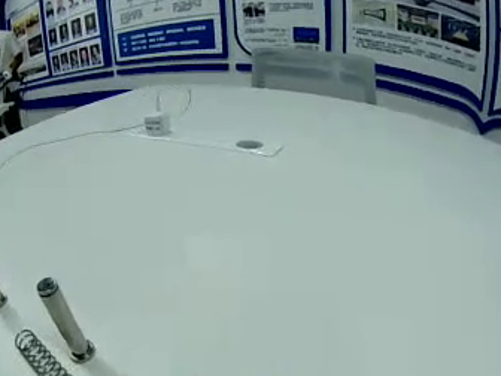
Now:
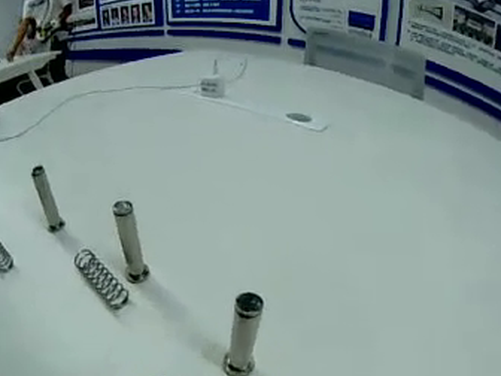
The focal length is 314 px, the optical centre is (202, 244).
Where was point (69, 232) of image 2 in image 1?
[11, 307]
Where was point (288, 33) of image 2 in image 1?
[235, 58]
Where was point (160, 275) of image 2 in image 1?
[104, 352]
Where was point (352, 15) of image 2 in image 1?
[297, 31]
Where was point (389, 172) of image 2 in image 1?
[352, 188]
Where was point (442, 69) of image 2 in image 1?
[391, 70]
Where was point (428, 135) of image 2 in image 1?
[388, 139]
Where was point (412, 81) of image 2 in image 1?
[363, 87]
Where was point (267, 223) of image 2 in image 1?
[222, 272]
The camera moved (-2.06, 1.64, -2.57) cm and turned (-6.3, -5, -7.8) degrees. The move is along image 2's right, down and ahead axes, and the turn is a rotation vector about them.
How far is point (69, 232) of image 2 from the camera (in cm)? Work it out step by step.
Same point in image 1: (11, 307)
Lens distortion: too large to triangulate
Estimated depth: about 24.7 cm
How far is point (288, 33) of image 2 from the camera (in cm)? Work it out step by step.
Same point in image 1: (235, 58)
Lens distortion: too large to triangulate
Estimated depth: about 183.1 cm
